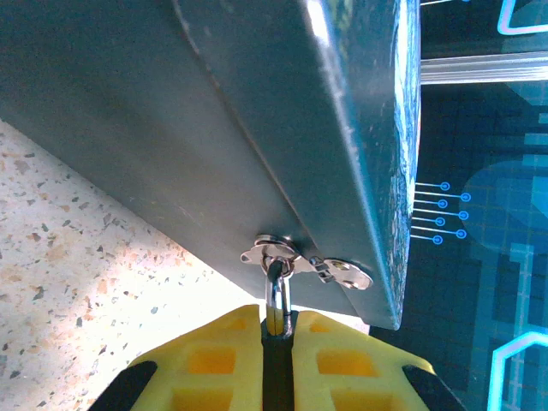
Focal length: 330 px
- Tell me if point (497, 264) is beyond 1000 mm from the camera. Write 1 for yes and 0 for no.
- 0
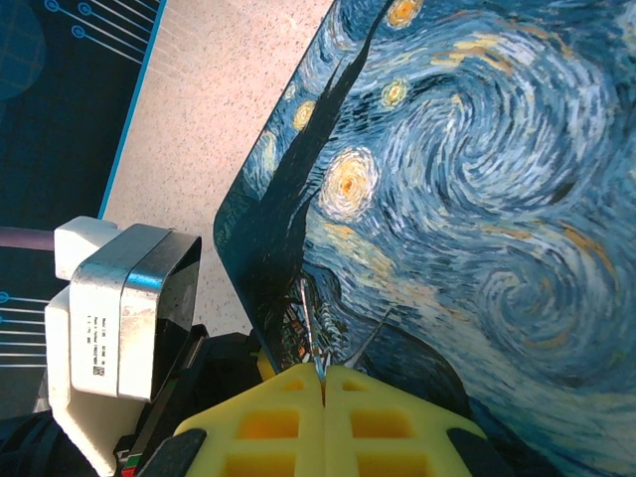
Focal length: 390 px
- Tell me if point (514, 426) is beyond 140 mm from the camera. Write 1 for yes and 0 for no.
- 0
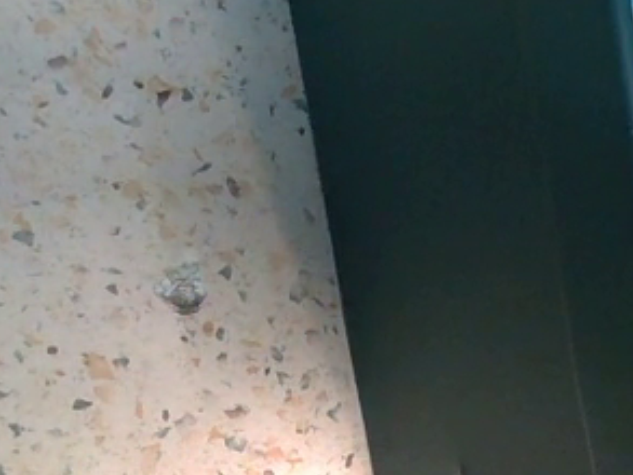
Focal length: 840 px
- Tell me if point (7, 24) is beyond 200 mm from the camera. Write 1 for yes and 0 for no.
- 0
